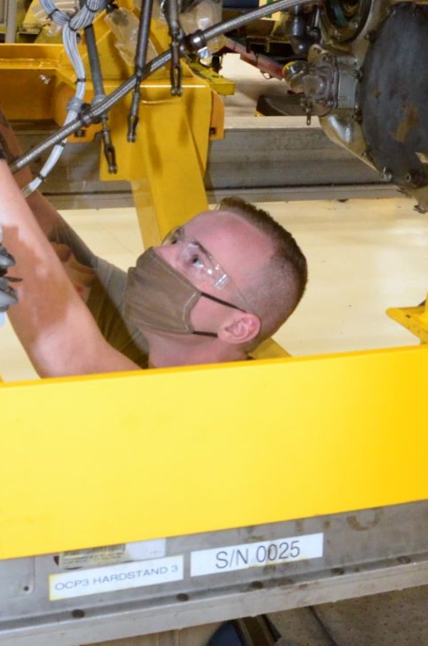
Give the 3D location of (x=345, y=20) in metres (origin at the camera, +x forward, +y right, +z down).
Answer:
(2.14, 0.26, -0.61)

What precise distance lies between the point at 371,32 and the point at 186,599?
4.07 ft

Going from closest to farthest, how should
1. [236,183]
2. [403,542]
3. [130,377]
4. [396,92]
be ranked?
[130,377]
[403,542]
[396,92]
[236,183]

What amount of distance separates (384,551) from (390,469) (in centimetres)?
15

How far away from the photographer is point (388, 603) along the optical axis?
2295 millimetres

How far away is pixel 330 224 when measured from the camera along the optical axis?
450cm

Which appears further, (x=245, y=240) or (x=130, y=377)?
(x=245, y=240)

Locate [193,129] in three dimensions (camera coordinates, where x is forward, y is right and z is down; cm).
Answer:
(246, -5, -45)

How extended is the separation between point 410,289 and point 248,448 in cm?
277

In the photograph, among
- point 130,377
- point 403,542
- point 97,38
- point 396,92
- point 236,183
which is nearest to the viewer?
point 130,377

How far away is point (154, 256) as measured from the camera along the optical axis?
1.53m

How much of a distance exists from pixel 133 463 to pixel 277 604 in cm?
30

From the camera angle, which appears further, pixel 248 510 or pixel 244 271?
pixel 244 271

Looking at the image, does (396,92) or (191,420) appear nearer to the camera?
(191,420)

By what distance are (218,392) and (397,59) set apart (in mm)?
1041

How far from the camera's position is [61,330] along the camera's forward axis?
1.51 metres

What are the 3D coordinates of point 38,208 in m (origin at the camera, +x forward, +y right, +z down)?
(2.00, -0.33, -0.22)

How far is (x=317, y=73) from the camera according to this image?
221 cm

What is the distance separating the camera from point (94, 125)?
2631 mm

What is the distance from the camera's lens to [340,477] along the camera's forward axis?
1272 mm

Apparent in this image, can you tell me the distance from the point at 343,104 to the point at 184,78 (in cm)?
57

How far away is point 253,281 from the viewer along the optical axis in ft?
5.00

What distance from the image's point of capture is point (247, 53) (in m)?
2.89
